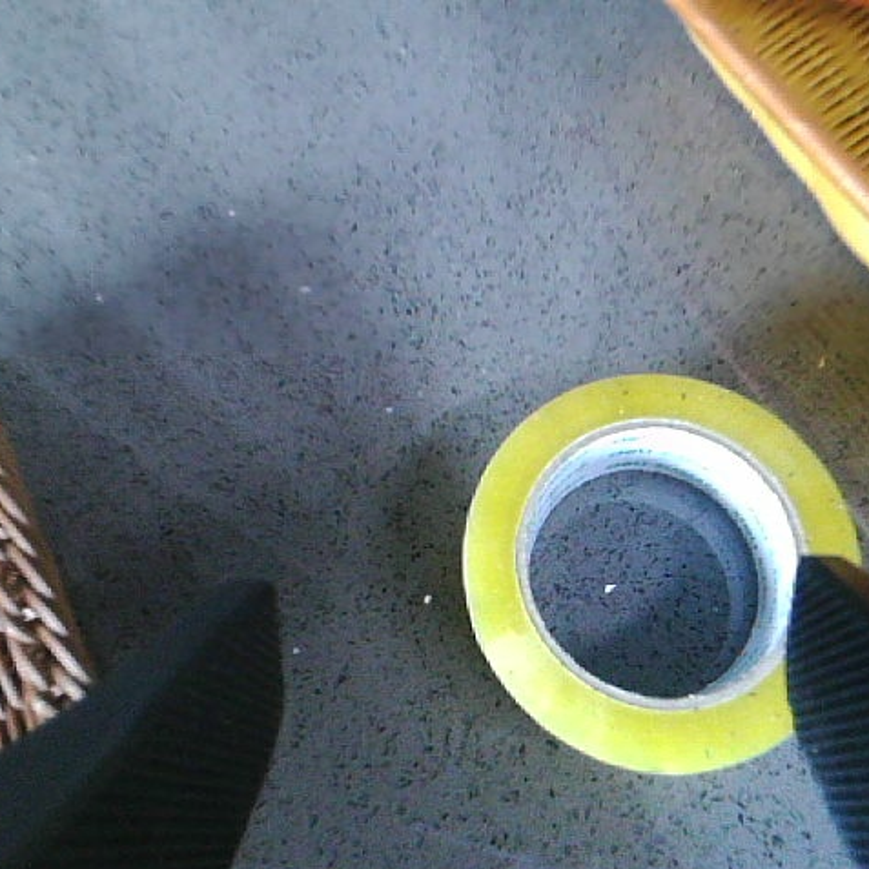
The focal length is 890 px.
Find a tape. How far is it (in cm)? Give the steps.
Position in the image: (687, 429)
Opposite edges: (580, 750), (720, 388)
Span in the image = sqrt((720 - 580)**2 + (750 - 388)**2) = 388 px
Real span ~ 11.2 cm
Depth = focal length * real span / span in the image = 890 * 11.2 / 388 = 25.7 cm
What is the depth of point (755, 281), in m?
0.33
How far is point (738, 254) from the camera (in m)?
0.34
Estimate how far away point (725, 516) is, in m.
0.31
